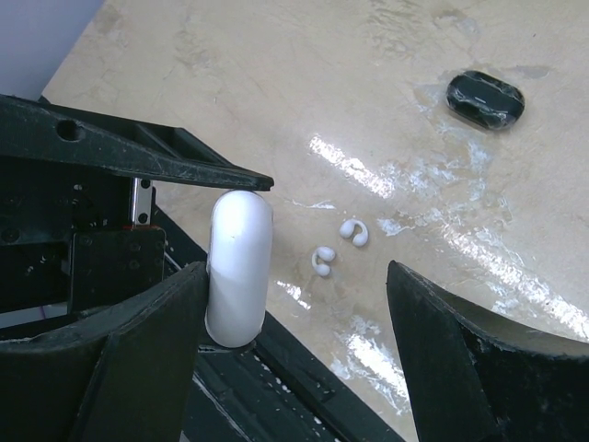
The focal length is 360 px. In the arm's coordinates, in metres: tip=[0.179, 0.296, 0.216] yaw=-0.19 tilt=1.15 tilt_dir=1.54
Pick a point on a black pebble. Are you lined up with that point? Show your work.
Black pebble: at (479, 97)
Going straight down, the gripper lands at: (374, 295)
Offset right in the image ≈ 0.106 m
Offset up in the image ≈ 0.165 m
Image right, in the arm's axes = (cos(yaw), sin(yaw)) = (cos(-0.19), sin(-0.19)) = (0.982, -0.189)
Image up, in the arm's axes = (-sin(yaw), cos(yaw)) = (0.189, 0.982)
Move = offset right * image right + offset up * image up = 0.106 * (0.982, -0.189) + 0.165 * (0.189, 0.982) = (0.135, 0.142) m
Target = tip + move = (0.179, 0.296) + (0.135, 0.142) = (0.314, 0.438) m
Distance to move = sqrt(0.135^2 + 0.142^2) = 0.196 m
Lined up (within 0.02 m)? 0.196 >= 0.02, so no
